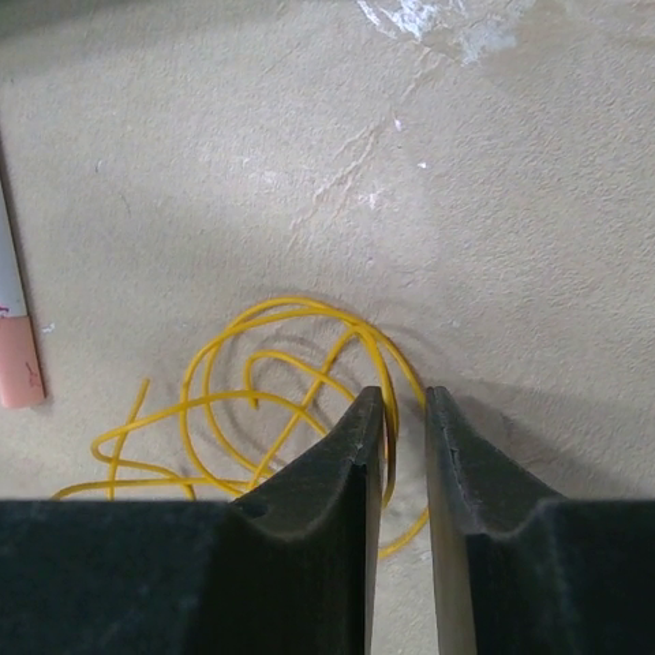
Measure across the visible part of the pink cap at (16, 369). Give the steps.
Real size ≈ 3.0 cm
Edges: (6, 318), (24, 405)
Apparent size = sqrt((24 - 6)^2 + (405 - 318)^2) = 89 px
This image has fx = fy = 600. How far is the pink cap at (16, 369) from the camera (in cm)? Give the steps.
Depth = focal length * real size / apparent size = 600 * 3.0 / 89 = 20.2 cm
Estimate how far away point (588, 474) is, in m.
0.148
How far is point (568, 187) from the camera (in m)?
0.139
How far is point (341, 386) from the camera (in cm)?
16.6
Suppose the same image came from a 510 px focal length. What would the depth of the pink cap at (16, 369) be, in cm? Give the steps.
Depth = focal length * real size / apparent size = 510 * 3.0 / 89 = 17.2 cm
